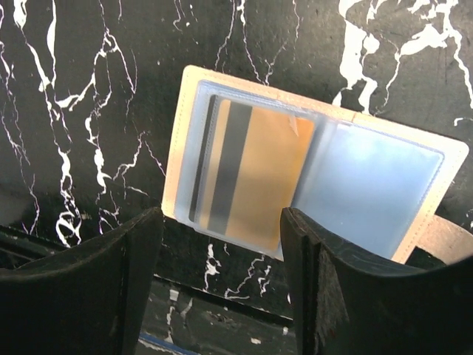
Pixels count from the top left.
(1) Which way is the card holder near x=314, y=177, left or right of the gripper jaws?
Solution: Right
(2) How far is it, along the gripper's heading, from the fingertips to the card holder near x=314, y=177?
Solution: ~0.024 m
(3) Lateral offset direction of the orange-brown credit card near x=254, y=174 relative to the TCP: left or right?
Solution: Right
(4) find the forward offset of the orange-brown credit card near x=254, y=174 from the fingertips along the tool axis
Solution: ~0.032 m
